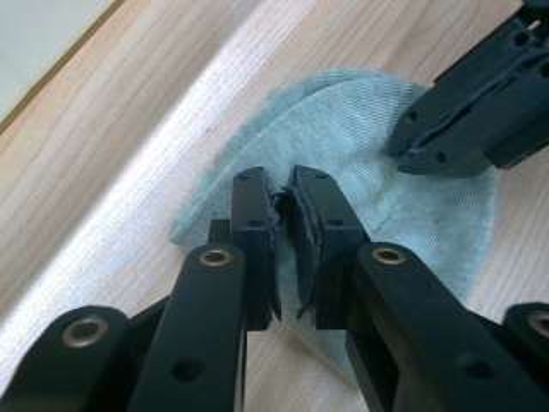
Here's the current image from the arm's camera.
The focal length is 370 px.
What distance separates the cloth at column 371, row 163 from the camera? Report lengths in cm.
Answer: about 10.6 centimetres
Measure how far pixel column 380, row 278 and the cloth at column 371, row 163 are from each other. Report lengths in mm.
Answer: about 48 millimetres
